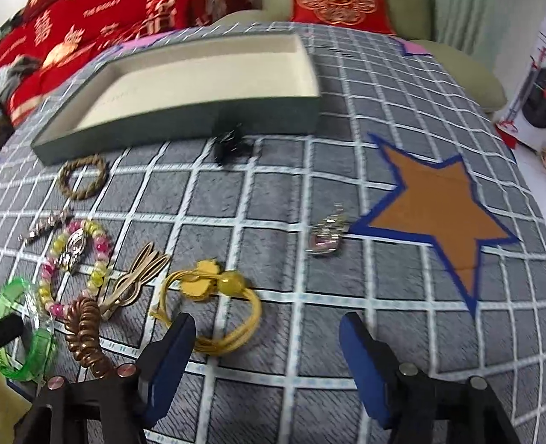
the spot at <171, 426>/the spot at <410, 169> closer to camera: The spot at <171, 426>.
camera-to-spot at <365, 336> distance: 3.5 inches.
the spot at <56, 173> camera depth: 7.7 inches.
